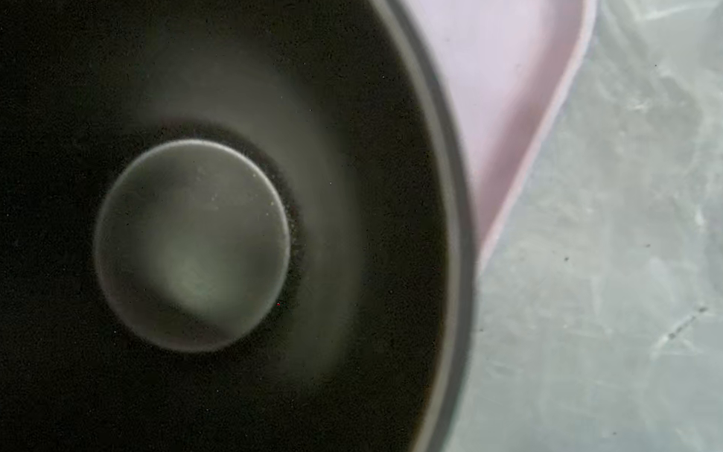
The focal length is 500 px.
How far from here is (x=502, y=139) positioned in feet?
0.515

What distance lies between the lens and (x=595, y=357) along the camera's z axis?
0.165m

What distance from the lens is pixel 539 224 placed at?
0.163m

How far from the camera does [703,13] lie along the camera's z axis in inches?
6.75

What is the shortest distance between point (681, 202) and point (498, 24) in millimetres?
69

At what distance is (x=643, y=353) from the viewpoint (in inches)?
6.58

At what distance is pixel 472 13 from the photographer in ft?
0.518

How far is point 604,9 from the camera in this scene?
0.549 ft

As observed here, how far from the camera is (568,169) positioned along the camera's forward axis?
0.165 meters

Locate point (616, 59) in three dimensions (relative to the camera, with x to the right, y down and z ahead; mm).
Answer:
(67, -43, 168)

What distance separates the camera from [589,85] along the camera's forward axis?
0.166 m

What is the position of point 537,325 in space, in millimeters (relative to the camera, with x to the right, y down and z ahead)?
(48, 27, 163)

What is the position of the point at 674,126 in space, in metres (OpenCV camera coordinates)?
(0.082, -0.025, 0.170)
